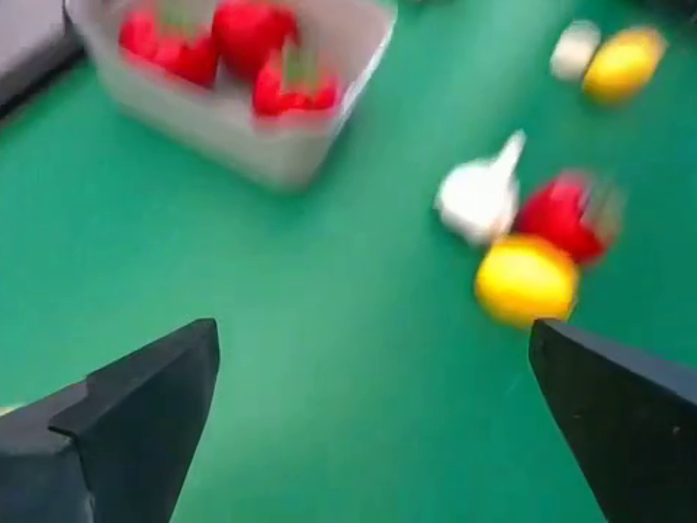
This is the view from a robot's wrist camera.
If you stretched a string from the lemon located at 526,275 straight to the grey-white bin located at 278,150, how long would it be (cm)? Return JSON.
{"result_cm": 18.9}

Determine whether the lemon located at 526,275 is wider than 3 centimetres. Return JSON.
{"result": true}

